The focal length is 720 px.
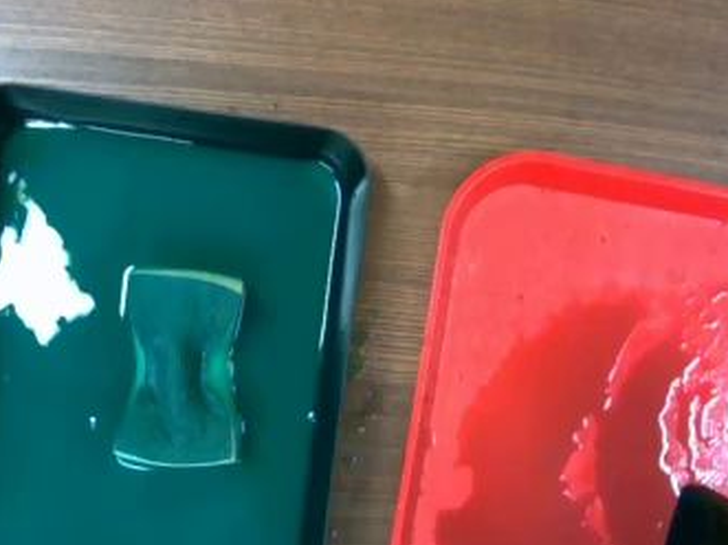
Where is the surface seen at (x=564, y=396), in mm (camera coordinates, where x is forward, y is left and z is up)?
(377, -103, -64)

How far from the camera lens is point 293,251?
357 mm

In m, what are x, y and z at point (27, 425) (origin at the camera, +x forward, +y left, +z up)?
(0.334, 0.163, -0.074)

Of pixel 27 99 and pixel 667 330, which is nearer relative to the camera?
pixel 27 99

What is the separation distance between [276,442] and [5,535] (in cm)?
13.7

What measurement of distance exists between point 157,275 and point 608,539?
0.266m

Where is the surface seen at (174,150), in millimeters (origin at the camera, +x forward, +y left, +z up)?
(349, 94, 61)

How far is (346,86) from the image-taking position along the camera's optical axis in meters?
0.369

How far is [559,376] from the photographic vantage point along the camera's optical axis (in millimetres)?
377

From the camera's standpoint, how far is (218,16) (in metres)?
0.361

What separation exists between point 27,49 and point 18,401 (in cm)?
17.5

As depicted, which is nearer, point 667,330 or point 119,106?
point 119,106

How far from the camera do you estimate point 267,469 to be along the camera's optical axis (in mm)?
351

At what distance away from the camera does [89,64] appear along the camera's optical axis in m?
0.350

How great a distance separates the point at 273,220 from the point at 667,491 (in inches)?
9.81

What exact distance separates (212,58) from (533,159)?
0.170 metres

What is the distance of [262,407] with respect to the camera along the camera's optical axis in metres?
0.352

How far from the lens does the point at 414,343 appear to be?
1.210 ft

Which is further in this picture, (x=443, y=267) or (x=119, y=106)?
(x=443, y=267)

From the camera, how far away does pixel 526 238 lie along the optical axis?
0.377m

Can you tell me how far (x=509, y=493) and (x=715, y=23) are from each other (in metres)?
0.277
